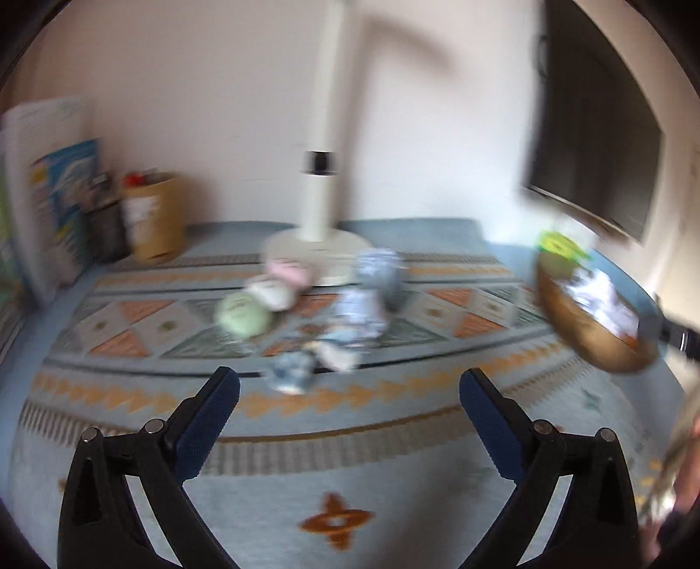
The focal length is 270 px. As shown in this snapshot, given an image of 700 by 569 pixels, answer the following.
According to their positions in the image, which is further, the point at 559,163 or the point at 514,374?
the point at 559,163

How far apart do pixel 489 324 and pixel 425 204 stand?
0.271m

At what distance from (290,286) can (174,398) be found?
153 millimetres

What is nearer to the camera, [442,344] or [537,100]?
[442,344]

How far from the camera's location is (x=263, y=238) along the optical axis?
16.00 inches

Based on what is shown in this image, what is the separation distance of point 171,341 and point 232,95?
35.2 cm

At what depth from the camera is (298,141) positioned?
364mm

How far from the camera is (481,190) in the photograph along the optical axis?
1.547 feet

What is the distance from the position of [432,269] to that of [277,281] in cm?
24.1

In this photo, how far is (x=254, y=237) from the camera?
1.335 feet

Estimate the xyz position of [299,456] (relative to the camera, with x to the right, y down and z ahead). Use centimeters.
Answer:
(-3.2, 11.0, 15.4)

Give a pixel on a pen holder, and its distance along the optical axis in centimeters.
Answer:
(153, 218), 28.5 centimeters

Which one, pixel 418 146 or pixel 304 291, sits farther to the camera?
pixel 418 146

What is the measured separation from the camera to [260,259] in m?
0.359

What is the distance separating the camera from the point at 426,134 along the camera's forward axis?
393 millimetres

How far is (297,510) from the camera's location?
4.78 inches

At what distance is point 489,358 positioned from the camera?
0.814 ft

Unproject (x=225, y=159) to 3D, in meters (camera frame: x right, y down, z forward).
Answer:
(-0.191, -0.209, 0.355)

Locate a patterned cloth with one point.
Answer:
(157, 521)
